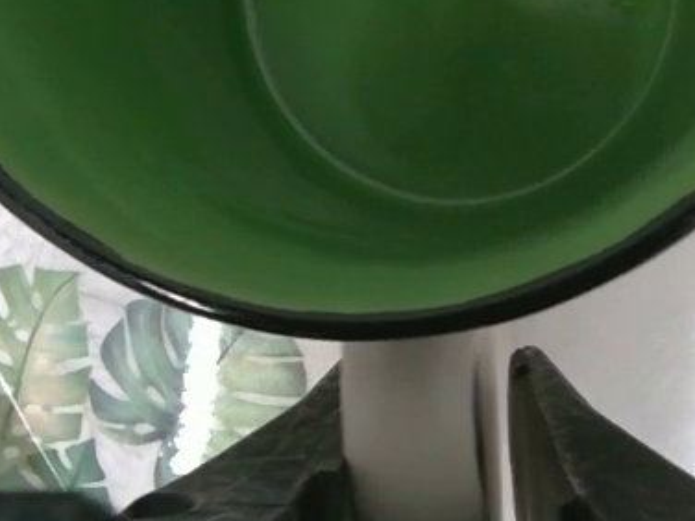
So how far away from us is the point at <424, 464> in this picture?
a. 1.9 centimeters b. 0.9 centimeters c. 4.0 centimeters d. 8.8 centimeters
d. 8.8 centimeters
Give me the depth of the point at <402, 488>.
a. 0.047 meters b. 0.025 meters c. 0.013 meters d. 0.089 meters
d. 0.089 meters
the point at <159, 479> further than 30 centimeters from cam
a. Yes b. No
b. No
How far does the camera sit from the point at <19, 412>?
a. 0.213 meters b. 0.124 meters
a. 0.213 meters
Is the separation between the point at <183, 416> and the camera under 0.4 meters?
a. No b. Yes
b. Yes
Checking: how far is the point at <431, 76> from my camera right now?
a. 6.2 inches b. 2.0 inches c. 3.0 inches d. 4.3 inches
a. 6.2 inches
